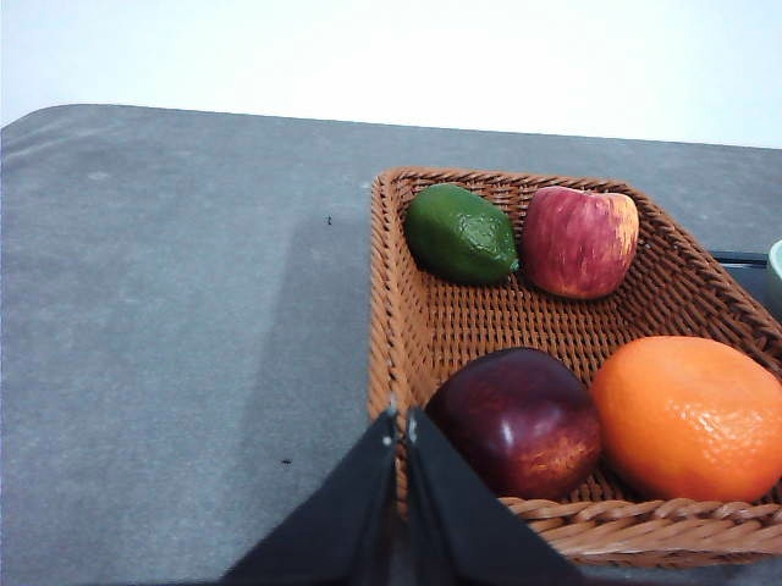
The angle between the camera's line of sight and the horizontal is 33°.
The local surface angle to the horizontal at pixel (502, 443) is 44°.
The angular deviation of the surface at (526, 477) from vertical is 27°.
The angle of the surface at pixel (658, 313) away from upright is 24°.
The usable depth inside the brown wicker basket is 2.2 inches.
